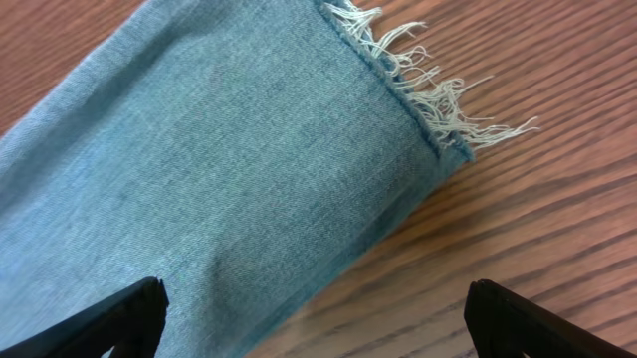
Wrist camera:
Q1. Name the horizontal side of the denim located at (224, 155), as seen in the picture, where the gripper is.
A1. right

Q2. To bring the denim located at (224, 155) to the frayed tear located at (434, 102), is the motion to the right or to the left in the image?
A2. right

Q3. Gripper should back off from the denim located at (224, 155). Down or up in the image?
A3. down

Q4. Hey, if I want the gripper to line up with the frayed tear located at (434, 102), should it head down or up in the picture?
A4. up

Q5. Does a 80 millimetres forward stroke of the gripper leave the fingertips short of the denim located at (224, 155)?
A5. no

